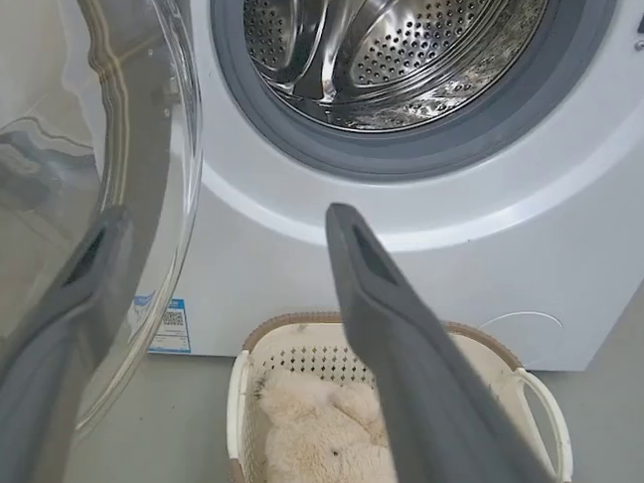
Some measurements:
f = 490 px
How far is it from the surface at [244, 432] over to the surface at [248, 430]?
0.4 inches
From the camera's point of view, is the surface at [198, 448] more than 10 inches away?
A) No
B) Yes
B
What's the camera's distance to the surface at [248, 430]?
A) 59.6 inches
B) 19.5 inches
C) 34.0 inches
D) 11.1 inches
B
does the camera sit more than 30 inches from the surface at [244, 432]
A) No
B) Yes
A
Could you work out the distance between the surface at [362, 156] and the surface at [642, 312]?
A) 11.8 inches
B) 3.0 inches
C) 23.5 inches
D) 5.9 inches
C
Distance of the surface at [588, 204] from the lens?
A) 13.3 inches
B) 8.6 inches
C) 20.7 inches
C
